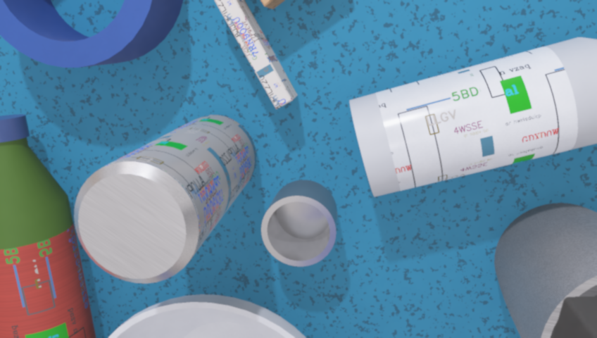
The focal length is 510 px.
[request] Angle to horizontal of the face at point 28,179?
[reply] around 64 deg
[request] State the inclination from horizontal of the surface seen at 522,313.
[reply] around 89 deg
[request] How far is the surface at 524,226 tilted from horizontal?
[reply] around 84 deg
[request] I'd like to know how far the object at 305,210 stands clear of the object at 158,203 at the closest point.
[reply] around 2 cm
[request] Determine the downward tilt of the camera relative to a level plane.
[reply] around 74 deg
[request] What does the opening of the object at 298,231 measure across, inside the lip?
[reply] around 4 cm
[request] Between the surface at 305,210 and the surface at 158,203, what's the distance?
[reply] around 15 cm
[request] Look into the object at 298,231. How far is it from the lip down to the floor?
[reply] around 3 cm
